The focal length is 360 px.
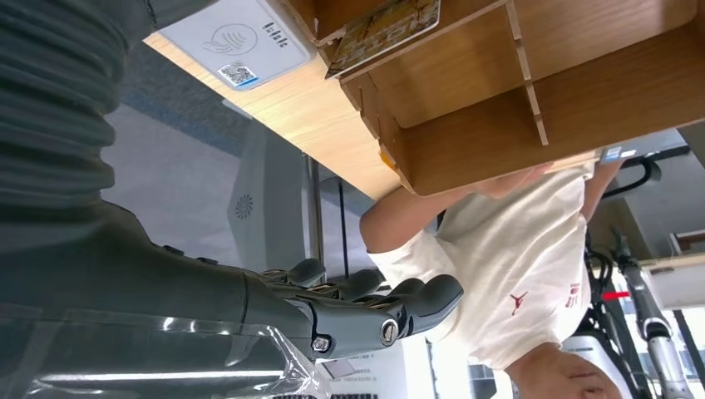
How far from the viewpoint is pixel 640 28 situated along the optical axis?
21.9 centimetres

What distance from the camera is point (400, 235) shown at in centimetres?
65.4

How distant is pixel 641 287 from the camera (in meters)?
1.50

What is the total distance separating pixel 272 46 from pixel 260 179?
1.02m

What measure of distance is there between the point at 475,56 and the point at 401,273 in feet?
1.70

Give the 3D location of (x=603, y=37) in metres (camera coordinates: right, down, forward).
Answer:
(0.160, -0.105, 0.225)

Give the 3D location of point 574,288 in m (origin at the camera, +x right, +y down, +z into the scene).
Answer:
(0.502, 0.192, 0.801)

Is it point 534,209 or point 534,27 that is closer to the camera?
point 534,27

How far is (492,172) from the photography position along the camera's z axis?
24.9cm

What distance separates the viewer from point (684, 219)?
1978 millimetres

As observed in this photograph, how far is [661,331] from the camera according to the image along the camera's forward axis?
4.625 feet

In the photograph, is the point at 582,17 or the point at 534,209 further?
the point at 534,209

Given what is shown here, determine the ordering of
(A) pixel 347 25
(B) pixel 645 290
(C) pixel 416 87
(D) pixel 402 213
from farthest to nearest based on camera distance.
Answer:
(B) pixel 645 290 > (D) pixel 402 213 > (C) pixel 416 87 > (A) pixel 347 25

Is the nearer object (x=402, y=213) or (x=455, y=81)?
(x=455, y=81)

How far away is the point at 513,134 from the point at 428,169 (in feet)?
0.21

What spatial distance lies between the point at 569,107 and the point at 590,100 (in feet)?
0.04

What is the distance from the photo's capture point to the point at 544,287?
2.506 feet

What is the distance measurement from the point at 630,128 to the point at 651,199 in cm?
235.4

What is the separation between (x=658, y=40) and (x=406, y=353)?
516.1 cm

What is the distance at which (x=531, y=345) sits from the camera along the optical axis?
0.76 meters

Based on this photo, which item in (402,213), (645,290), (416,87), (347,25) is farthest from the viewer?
(645,290)

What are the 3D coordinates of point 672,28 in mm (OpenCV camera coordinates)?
(197, -107, 218)

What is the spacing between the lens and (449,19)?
0.18 metres
